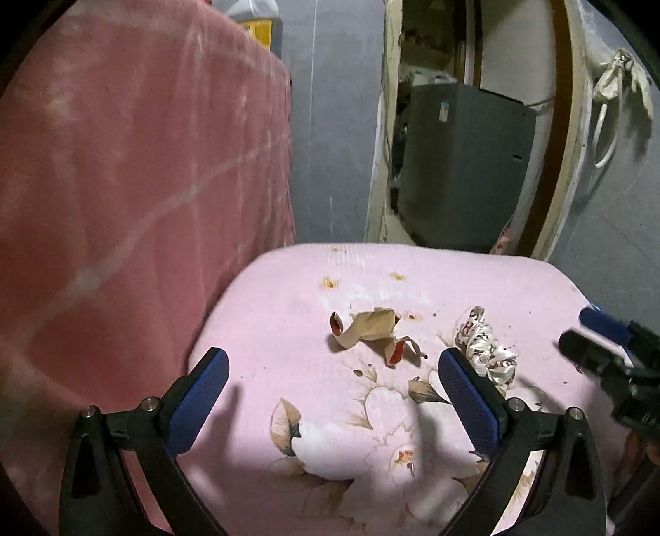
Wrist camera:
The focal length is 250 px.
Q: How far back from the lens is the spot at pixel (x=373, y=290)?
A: Maybe 21.3 centimeters.
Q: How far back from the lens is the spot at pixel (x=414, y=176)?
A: Maybe 121.4 centimeters.
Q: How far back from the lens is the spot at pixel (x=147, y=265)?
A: Maybe 10.6 centimeters.
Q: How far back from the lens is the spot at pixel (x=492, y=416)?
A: Maybe 5.8 centimeters.
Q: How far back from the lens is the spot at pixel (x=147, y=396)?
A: Maybe 10.3 centimeters.
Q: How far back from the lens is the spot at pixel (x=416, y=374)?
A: Maybe 15.3 centimeters.
